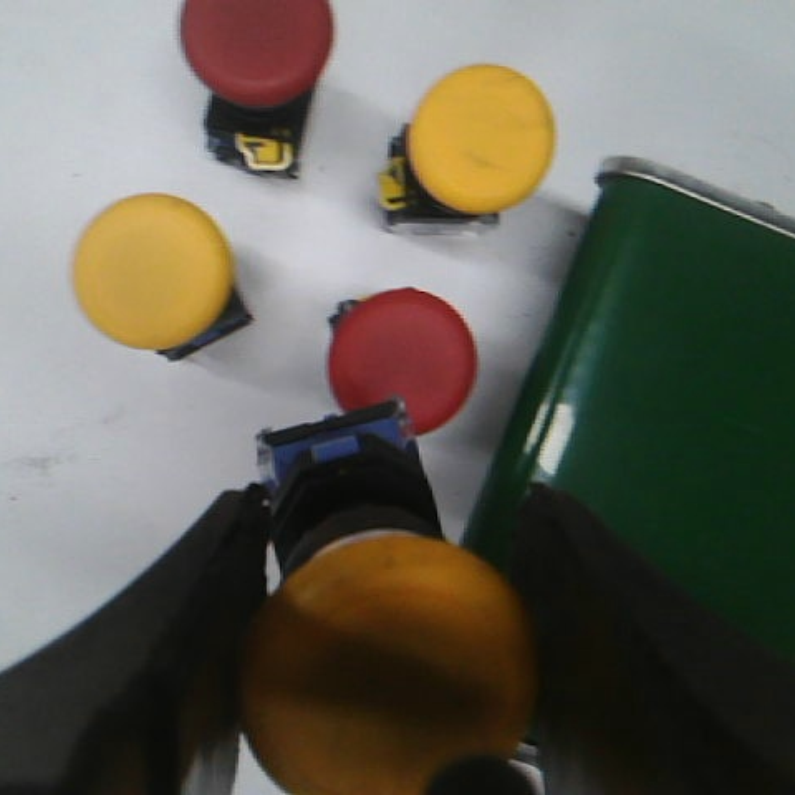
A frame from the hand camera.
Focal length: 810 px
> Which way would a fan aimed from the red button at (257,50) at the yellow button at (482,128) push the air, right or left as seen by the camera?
Right.
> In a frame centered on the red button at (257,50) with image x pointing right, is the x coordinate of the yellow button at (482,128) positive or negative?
Positive.
